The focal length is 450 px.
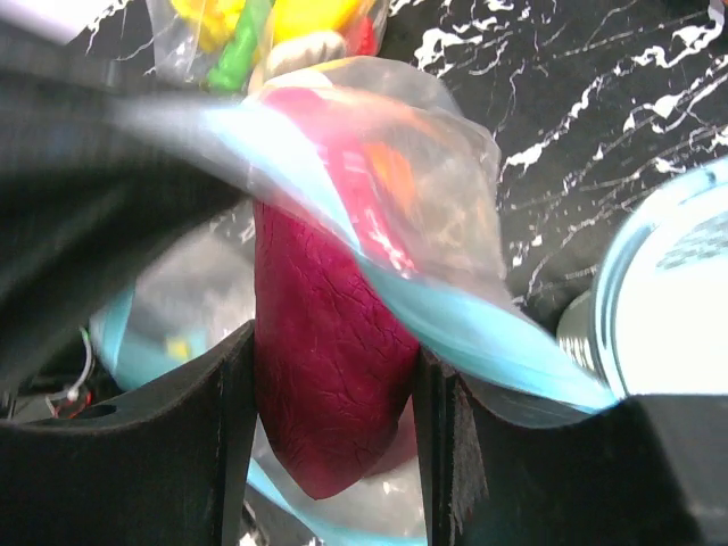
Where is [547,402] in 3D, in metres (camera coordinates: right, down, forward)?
(0.032, 0.022, 0.079)

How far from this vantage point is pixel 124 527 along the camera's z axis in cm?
5.8

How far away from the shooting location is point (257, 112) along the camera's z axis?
0.299 ft

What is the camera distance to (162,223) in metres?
0.09

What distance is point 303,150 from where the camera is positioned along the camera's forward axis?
0.301 ft

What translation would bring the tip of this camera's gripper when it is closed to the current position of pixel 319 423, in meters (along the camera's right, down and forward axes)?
(-0.004, 0.021, -0.033)

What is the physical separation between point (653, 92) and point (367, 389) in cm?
36.2

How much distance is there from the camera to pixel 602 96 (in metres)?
0.35

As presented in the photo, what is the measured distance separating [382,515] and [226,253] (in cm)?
24.0

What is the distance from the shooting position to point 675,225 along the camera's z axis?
0.16m

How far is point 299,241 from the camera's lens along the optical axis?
0.347 ft

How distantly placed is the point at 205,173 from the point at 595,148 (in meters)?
0.34

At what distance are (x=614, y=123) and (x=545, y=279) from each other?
5.28 inches

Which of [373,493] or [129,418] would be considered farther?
[373,493]

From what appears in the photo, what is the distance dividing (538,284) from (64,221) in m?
0.32

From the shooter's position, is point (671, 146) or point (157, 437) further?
point (671, 146)

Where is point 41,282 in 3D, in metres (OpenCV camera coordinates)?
(-0.062, 0.001, 0.084)

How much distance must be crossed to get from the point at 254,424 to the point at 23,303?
0.202ft

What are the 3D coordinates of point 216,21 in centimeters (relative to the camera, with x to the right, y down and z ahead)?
(-10.3, -17.8, 30.9)

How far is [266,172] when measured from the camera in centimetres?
9.1

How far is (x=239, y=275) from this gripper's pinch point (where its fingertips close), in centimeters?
24.3

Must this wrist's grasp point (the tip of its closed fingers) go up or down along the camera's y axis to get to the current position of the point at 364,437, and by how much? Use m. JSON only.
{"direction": "down", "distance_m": 0.026}

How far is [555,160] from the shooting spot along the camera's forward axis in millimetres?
346

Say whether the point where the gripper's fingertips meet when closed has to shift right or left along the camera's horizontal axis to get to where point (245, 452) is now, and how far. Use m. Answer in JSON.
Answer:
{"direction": "left", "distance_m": 0.022}

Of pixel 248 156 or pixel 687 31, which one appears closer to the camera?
pixel 248 156

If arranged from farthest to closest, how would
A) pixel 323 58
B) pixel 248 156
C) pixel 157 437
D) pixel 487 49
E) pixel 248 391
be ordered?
pixel 487 49
pixel 323 58
pixel 248 391
pixel 248 156
pixel 157 437

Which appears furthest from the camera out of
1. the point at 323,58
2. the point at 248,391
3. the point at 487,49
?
the point at 487,49
